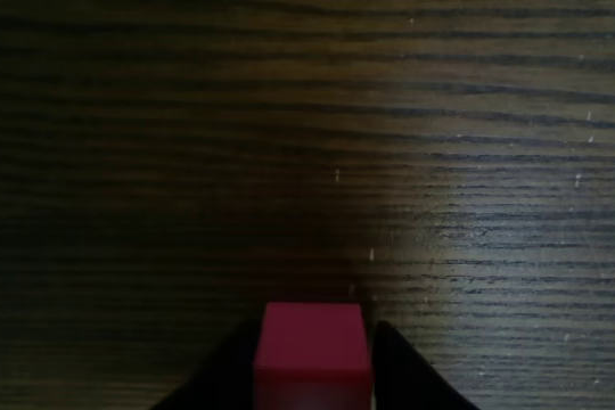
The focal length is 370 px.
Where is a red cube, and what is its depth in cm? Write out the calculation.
Position in the image: (312, 369)
Endpoints: (255, 356), (368, 356)
Span in pixels = 368 - 255 = 113 px
Actual span ~ 2.5 cm
Depth = focal length * actual span / span in pixels = 370 * 2.5 / 113 = 8.2 cm
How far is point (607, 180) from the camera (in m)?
0.092
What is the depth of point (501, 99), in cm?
8.8
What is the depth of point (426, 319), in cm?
10.3
